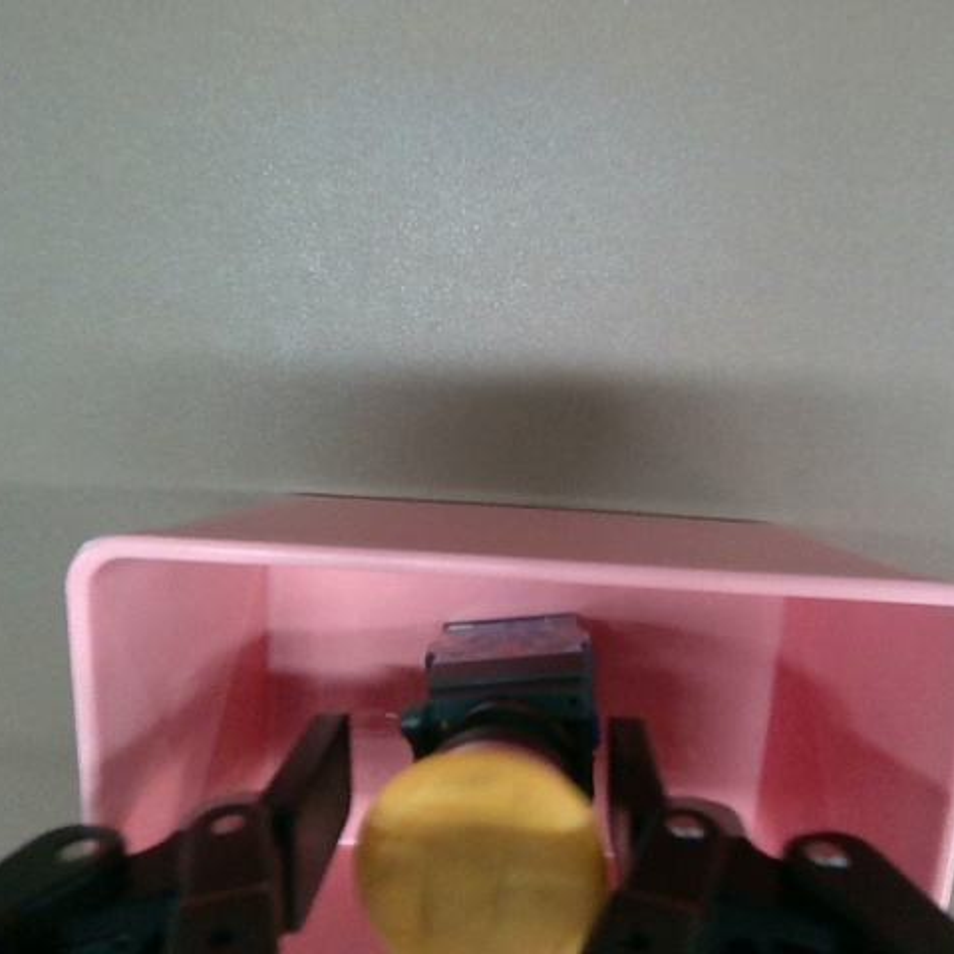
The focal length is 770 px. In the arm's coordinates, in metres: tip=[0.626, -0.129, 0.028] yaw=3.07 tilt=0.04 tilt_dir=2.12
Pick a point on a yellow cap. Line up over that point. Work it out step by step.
Yellow cap: at (481, 849)
Going straight down, the gripper lands at: (483, 760)
Gap right in the image ≈ 0.002 m
Gap up in the image ≈ 0.013 m, after correcting for the viewing angle (in raw pixels, the point is below the landing spot)
Image right, in the arm's axes = (cos(yaw), sin(yaw)) = (cos(3.07), sin(3.07)) = (-0.997, 0.072)
Image up, in the arm's axes = (-sin(yaw), cos(yaw)) = (-0.072, -0.997)
Move = gap right × image right + gap up × image up = 0.002 × (-0.997, 0.072) + 0.013 × (-0.072, -0.997) = (-0.003, -0.013) m
Goal = tip + move = (0.626, -0.129) + (-0.003, -0.013) = (0.623, -0.142) m
Distance to move = √((-0.003)² + (-0.013)²) = 0.013 m
Lined up already (within 0.02 m)? 0.013 < 0.02, so yes
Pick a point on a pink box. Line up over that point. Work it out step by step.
Pink box: at (809, 684)
Going straight down, the gripper lands at: (483, 760)
Gap right in the image ≈ 0.076 m
Gap up in the image ≈ 0.008 m
Image right, in the arm's axes = (cos(yaw), sin(yaw)) = (cos(3.07), sin(3.07)) = (-0.997, 0.072)
Image up, in the arm's axes = (-sin(yaw), cos(yaw)) = (-0.072, -0.997)
Move = gap right × image right + gap up × image up = 0.076 × (-0.997, 0.072) + 0.008 × (-0.072, -0.997) = (-0.076, -0.003) m
Goal = tip + move = (0.626, -0.129) + (-0.076, -0.003) = (0.550, -0.132) m
Distance to move = √((-0.076)² + (-0.003)²) = 0.076 m
Lined up already (within 0.02 m)? 0.076 ≥ 0.02, so no
